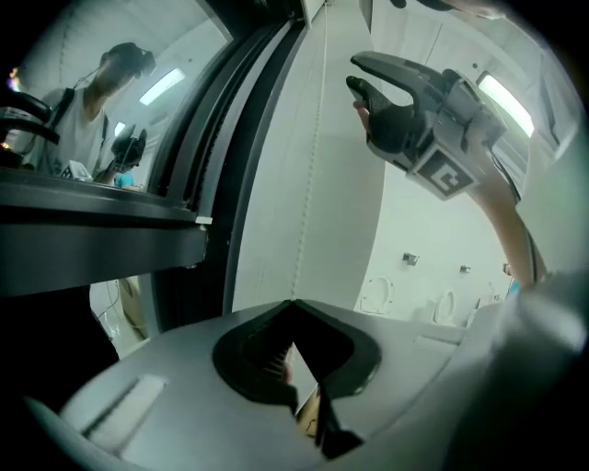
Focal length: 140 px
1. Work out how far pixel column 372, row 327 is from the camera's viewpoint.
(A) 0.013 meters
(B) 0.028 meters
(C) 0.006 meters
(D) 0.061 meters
D
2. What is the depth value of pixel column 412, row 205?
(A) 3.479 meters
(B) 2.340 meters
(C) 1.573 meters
C
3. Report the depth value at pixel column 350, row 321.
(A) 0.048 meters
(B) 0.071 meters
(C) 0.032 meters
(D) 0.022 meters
B
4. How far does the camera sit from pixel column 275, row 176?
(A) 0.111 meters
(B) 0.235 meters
B
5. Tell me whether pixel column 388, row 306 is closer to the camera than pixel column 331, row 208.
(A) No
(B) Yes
A
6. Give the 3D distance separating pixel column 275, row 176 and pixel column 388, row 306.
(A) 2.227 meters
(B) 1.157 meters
A
